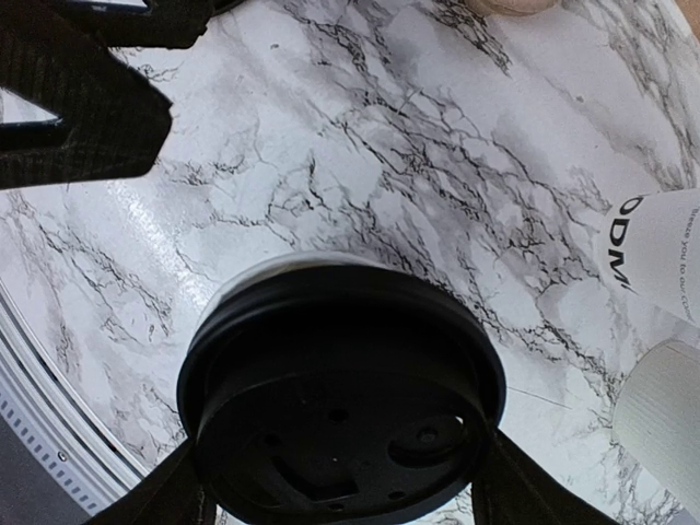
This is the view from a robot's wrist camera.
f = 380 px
Find which of the point at (550, 465) and the point at (616, 135) lies farther from the camera.
=> point at (550, 465)
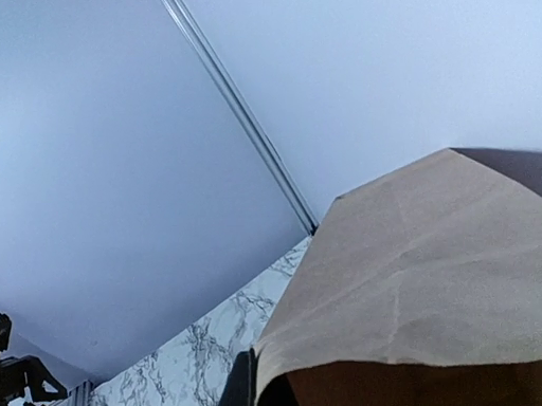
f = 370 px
Find which of the point at (362, 114) and the point at (78, 113) lies farther from the camera.
=> point at (78, 113)
